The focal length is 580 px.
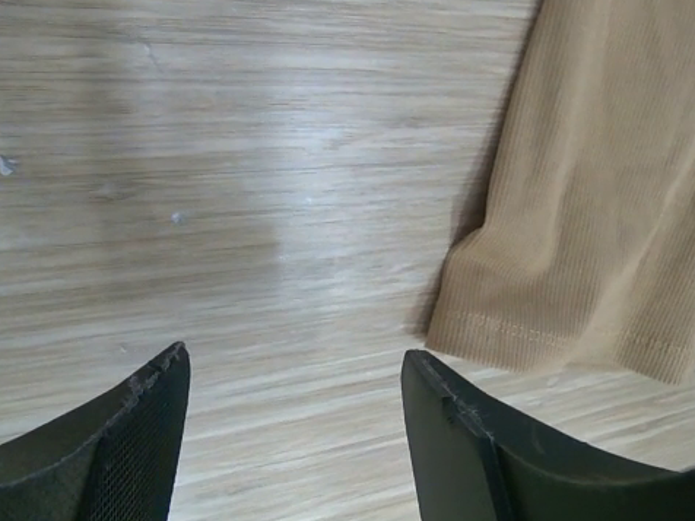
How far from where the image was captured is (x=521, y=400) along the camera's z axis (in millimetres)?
256

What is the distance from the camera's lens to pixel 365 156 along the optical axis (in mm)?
183

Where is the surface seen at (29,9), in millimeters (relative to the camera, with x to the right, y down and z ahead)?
(-74, -59, 132)

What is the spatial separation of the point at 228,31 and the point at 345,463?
16.0 centimetres

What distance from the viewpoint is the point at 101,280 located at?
15.8 centimetres

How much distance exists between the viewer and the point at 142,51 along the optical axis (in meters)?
0.145

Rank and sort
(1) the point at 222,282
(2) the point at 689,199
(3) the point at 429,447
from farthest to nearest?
1. (2) the point at 689,199
2. (1) the point at 222,282
3. (3) the point at 429,447

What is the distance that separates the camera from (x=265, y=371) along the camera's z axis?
0.192 m

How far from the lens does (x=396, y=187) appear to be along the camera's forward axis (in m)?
0.192

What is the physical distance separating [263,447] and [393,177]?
0.346 ft

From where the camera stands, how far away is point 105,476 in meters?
0.081

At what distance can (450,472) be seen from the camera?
0.101 meters

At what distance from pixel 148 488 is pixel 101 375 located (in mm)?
74

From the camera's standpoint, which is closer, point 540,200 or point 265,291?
point 265,291

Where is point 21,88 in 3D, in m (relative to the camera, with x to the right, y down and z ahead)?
(-0.079, -0.042, 0.136)

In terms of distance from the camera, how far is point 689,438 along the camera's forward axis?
33.2 cm

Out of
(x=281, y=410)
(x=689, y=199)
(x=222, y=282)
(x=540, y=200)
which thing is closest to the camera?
(x=222, y=282)

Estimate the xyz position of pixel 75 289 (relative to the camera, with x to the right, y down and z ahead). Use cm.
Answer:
(-7.7, 0.8, 15.6)

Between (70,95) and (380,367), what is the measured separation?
0.447 ft

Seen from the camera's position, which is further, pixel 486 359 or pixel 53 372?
pixel 486 359

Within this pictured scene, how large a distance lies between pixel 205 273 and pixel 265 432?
0.215 ft

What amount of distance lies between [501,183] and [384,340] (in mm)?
70
